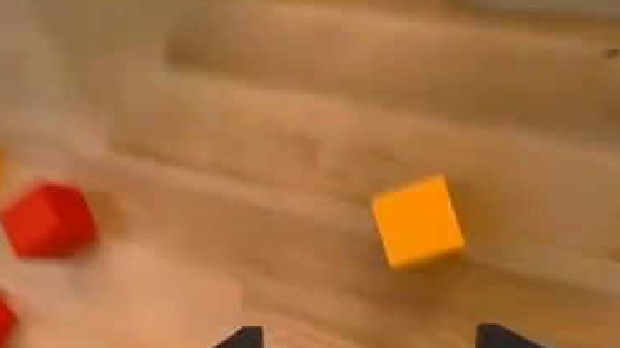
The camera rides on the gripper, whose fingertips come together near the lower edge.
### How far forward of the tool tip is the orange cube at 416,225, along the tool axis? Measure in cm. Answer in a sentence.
Along the tool axis, the orange cube at 416,225 sits beyond the tool tip by 11.0 cm.

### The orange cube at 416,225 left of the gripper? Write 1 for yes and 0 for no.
0

